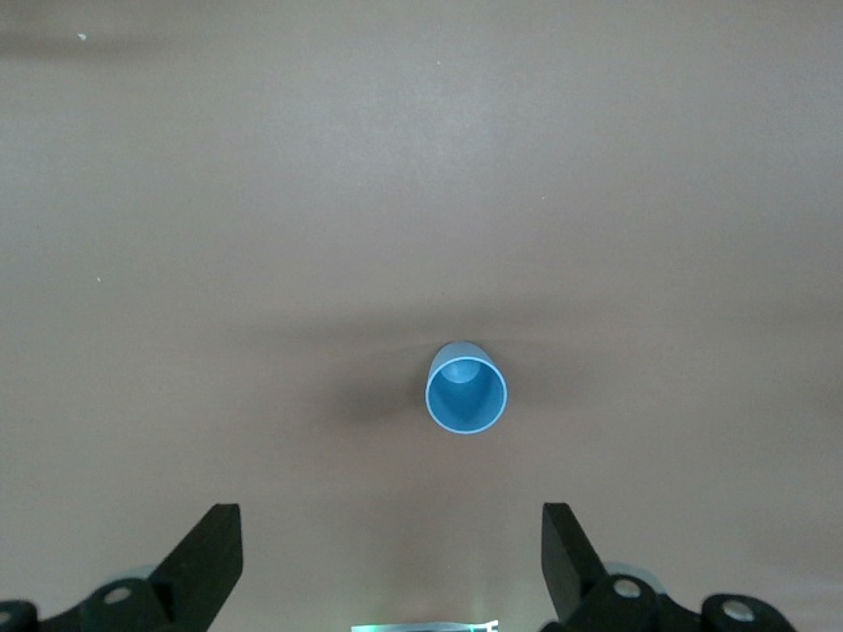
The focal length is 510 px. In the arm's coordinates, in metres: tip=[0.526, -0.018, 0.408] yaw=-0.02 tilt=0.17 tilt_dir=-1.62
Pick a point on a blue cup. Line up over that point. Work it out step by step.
Blue cup: pixel (466, 387)
Where the gripper would land: (417, 282)
Gap right in the image: about 0.053 m
Gap up in the image: about -0.117 m
Image right, in the arm's axes = (cos(yaw), sin(yaw)) = (cos(-0.02), sin(-0.02)) = (1.000, -0.020)
Image up, in the arm's axes = (-sin(yaw), cos(yaw)) = (0.020, 1.000)
Move = gap right * image right + gap up * image up = 0.053 * (1.000, -0.020) + (-0.117) * (0.020, 1.000) = (0.051, -0.118) m
Target = tip + move = (0.526, -0.018) + (0.051, -0.118) = (0.577, -0.136) m
Length of the move = sqrt(0.051^2 + (-0.118)^2) = 0.129 m
Lined up before moving (within 0.02 m)? 0.129 >= 0.02, so no
